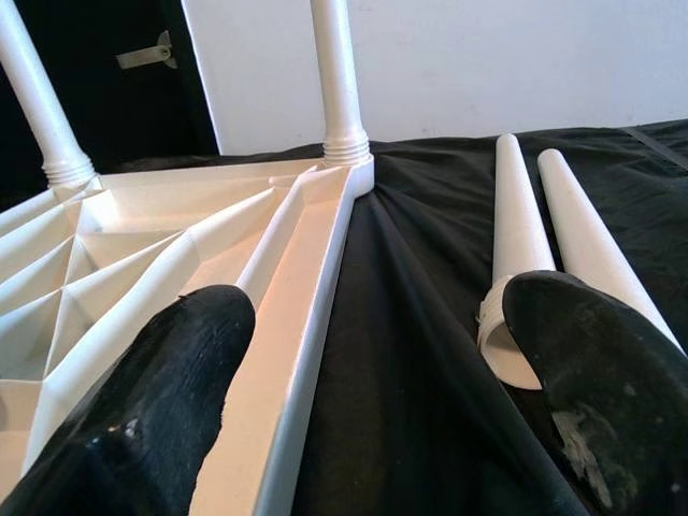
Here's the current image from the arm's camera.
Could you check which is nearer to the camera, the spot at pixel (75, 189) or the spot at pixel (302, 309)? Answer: spot at pixel (302, 309)
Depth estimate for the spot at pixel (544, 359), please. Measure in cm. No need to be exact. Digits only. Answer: 8
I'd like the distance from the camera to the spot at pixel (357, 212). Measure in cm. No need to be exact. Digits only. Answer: 38
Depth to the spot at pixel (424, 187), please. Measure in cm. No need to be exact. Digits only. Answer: 43
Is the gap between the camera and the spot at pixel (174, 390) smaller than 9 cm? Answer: yep
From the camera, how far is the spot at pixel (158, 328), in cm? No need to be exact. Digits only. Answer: 7
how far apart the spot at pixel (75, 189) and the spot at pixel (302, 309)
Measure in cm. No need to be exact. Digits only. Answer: 38
